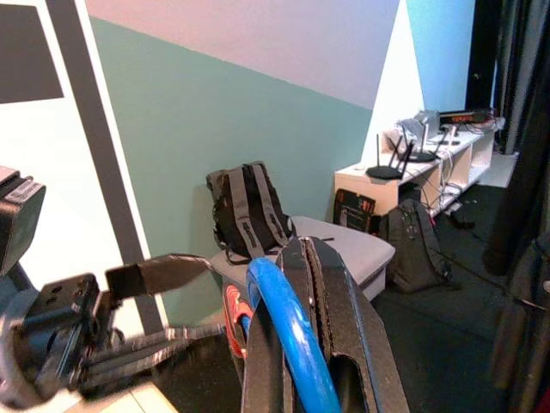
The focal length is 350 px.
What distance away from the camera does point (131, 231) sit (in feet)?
3.709

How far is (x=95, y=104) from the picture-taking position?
995 mm

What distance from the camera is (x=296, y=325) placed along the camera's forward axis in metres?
0.063

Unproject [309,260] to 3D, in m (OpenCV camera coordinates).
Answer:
(0.009, 0.015, 0.088)

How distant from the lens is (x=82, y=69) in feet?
3.145

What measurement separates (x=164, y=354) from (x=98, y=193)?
101.2 cm

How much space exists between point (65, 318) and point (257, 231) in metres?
1.103

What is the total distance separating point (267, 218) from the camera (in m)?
1.313

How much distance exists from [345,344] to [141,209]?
1.160 m

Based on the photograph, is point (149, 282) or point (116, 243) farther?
point (116, 243)

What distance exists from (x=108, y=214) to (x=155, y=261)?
36.75 inches

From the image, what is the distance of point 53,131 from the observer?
944 mm

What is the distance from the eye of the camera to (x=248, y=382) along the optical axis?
0.068 m

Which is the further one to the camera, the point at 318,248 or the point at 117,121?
the point at 117,121

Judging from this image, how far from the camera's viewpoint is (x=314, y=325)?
71 mm

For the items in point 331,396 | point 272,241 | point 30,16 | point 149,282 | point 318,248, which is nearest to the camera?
point 331,396

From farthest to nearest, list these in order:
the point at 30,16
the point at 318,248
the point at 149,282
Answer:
the point at 30,16 > the point at 149,282 > the point at 318,248

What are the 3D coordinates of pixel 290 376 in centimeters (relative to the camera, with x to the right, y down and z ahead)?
(0.3, 3.2, 6.4)

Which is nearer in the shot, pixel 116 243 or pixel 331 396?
pixel 331 396

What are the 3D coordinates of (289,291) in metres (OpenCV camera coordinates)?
(0.003, 0.018, 0.069)

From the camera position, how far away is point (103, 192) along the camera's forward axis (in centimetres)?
105.0

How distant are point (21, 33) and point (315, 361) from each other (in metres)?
1.127
